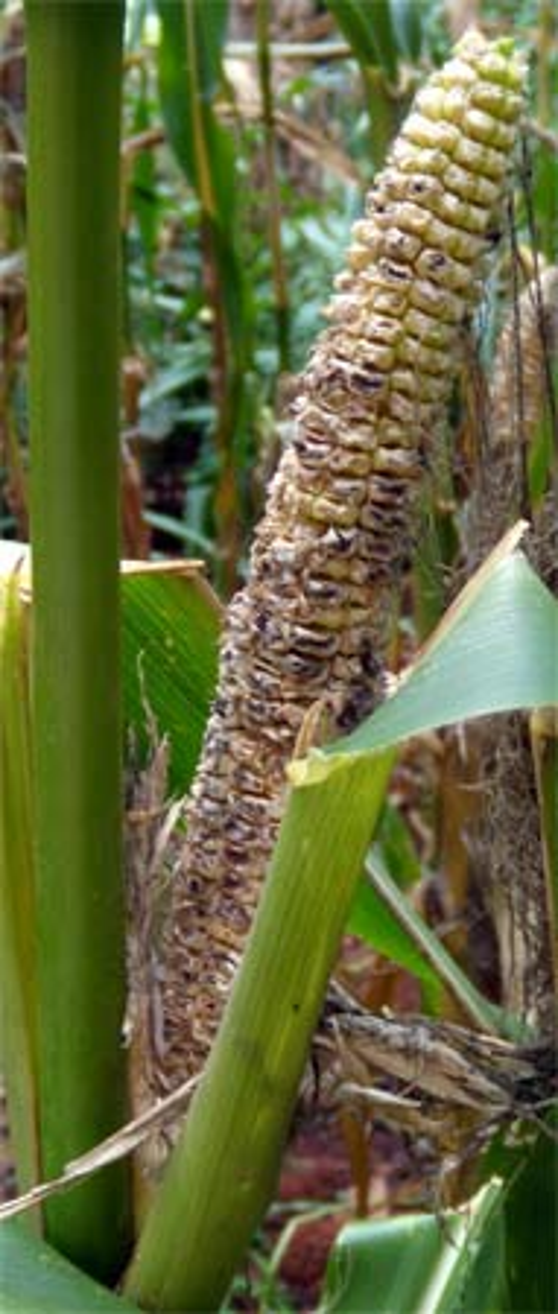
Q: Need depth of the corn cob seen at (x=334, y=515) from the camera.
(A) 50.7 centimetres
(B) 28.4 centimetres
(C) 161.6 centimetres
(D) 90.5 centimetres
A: A
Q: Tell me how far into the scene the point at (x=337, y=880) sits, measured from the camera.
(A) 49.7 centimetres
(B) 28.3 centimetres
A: A
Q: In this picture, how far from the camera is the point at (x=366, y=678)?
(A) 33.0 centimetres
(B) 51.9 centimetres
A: B
